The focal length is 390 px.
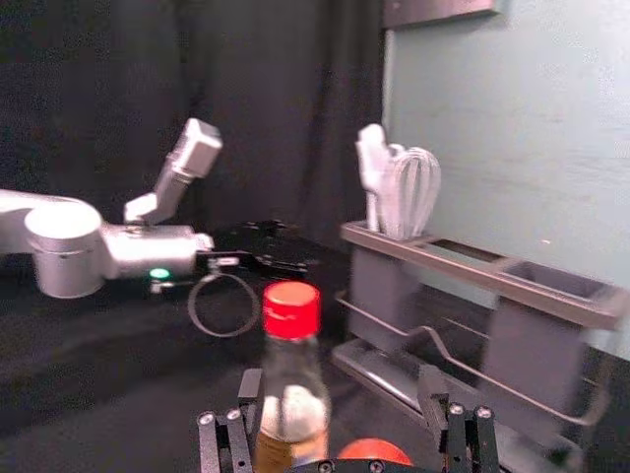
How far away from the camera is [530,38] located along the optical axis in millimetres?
721

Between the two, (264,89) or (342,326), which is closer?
(342,326)

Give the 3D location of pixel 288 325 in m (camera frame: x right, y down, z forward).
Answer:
(-0.014, 0.047, 0.207)

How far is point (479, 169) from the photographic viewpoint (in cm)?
83.7

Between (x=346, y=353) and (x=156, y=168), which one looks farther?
(x=156, y=168)

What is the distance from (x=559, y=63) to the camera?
0.695m

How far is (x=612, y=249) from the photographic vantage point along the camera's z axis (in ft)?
2.261

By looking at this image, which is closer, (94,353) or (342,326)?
(94,353)

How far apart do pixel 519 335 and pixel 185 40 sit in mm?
754

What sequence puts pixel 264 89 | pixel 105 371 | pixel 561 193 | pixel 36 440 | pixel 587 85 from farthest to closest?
1. pixel 264 89
2. pixel 561 193
3. pixel 587 85
4. pixel 105 371
5. pixel 36 440

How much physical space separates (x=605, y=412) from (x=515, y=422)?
0.539ft

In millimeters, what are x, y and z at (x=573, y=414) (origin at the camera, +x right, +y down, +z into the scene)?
(257, 175, 380)

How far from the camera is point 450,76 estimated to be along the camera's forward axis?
2.776 feet

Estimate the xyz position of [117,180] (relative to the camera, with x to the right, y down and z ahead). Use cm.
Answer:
(-38.7, -11.1, 75.8)

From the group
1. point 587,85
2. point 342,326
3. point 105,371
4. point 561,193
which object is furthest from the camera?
point 561,193

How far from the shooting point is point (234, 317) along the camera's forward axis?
522 mm

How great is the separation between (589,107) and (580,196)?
0.156 metres

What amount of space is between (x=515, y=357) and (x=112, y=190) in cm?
74.6

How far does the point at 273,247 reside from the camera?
0.475 metres

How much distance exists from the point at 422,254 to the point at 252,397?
219 mm

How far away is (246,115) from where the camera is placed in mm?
847

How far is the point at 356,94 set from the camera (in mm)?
935

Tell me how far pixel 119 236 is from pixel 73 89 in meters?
0.443
